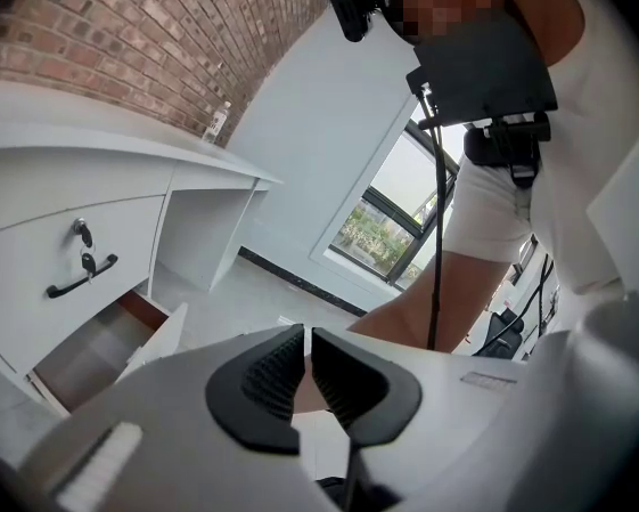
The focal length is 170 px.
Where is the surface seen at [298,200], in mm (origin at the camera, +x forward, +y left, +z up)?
(1303, 159, 441)

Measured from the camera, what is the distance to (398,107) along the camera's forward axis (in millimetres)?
1072

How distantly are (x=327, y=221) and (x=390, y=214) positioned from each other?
756mm

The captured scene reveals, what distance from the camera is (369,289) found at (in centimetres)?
168.3

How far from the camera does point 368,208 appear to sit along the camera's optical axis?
1.689 meters

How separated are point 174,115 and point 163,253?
756 millimetres

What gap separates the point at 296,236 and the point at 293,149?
2.271ft

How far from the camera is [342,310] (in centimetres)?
168.6

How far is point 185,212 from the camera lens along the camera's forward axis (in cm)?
71.0

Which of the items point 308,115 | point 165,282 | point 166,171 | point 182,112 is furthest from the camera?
point 308,115

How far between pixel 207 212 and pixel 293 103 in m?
1.057

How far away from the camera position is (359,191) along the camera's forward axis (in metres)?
1.316

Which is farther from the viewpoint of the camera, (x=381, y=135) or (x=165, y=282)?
(x=381, y=135)

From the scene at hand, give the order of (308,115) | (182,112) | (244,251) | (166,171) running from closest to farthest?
(166,171), (182,112), (308,115), (244,251)

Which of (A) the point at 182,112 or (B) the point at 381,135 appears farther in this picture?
(B) the point at 381,135

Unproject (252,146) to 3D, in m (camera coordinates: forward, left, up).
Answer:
(1.114, 0.509, 0.841)

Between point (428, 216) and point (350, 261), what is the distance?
3.397 ft

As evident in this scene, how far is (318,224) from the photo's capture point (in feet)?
4.566

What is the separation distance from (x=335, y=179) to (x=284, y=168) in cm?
40.8

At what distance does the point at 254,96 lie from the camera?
3.152 feet

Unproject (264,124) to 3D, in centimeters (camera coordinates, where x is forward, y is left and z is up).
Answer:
(106.1, 40.5, 99.7)

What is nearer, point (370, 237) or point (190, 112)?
point (190, 112)

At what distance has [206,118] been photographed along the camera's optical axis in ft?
2.317
